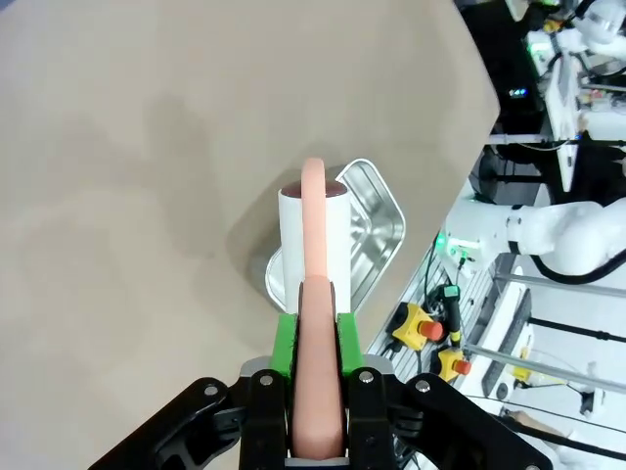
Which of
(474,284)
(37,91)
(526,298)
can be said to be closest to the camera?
(37,91)

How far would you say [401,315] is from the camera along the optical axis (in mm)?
740

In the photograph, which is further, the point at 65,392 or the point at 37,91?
the point at 65,392

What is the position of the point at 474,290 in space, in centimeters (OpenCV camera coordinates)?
(48.9, 15.0, 98.5)

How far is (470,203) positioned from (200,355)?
0.73 m

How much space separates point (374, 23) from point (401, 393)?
0.50 m

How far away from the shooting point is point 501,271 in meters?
1.08

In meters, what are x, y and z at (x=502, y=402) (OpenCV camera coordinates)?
(0.777, 0.663, 1.201)

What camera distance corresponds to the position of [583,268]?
0.54 meters

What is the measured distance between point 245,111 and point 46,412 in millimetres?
363

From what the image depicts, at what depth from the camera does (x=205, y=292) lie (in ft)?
1.11

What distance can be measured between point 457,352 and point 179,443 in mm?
911

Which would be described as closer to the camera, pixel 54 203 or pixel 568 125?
pixel 54 203

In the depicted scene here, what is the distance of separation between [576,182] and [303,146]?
2.09m

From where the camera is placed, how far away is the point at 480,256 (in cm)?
81.2

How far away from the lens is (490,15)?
120.0cm

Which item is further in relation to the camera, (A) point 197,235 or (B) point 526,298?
(B) point 526,298

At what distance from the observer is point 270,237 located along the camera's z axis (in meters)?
0.38

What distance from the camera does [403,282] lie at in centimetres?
52.3

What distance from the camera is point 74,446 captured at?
25.5cm

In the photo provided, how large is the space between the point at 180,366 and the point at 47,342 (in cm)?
13.6

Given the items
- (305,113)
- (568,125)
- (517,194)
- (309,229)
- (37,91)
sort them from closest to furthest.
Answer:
(309,229) < (37,91) < (305,113) < (568,125) < (517,194)

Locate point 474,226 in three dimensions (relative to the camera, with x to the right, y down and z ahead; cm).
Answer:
(38.4, -3.2, 77.9)
